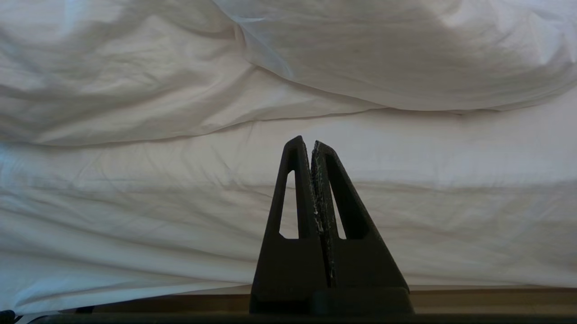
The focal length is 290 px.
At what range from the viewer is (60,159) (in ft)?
1.129

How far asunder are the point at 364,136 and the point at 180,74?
0.726 feet

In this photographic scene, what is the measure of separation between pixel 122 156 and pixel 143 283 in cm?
22.6

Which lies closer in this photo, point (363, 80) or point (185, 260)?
point (363, 80)

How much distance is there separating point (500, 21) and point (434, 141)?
13.9 centimetres

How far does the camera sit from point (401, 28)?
265 mm

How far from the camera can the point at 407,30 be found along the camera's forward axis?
26.8cm

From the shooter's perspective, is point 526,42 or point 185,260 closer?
point 526,42

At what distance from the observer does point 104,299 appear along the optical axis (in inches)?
18.03

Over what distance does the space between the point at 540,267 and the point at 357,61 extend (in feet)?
1.338

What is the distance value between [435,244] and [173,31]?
41.8 cm

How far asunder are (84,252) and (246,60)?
0.353 metres

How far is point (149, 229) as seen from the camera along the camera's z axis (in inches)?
15.07

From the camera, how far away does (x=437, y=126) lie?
1.206 ft

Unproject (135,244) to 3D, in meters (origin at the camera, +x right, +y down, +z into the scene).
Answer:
(-0.216, 0.114, 0.406)

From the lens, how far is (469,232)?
0.387 meters

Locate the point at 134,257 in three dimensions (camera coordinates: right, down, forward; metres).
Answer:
(-0.225, 0.137, 0.420)

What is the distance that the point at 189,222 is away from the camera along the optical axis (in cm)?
37.4

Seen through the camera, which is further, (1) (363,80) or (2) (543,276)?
(2) (543,276)

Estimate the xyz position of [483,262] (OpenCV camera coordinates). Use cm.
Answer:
(27.9, 14.2, 41.5)

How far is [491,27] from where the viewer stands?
299 mm
